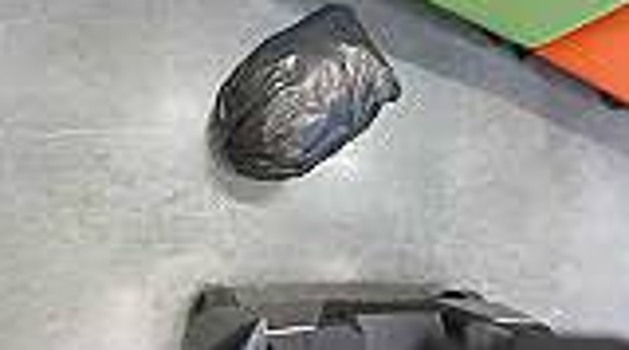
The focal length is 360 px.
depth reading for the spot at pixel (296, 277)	0.796m
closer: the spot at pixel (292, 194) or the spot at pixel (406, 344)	the spot at pixel (406, 344)
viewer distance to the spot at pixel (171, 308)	0.701m
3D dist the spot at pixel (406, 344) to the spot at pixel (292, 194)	0.386m
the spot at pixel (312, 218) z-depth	0.832m
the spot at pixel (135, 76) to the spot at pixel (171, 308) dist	0.476m
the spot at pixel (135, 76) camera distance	0.736m
